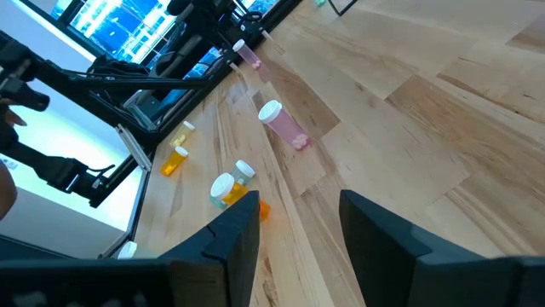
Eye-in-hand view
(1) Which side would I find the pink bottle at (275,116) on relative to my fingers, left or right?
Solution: left
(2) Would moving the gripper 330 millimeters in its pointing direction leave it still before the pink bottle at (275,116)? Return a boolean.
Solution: false
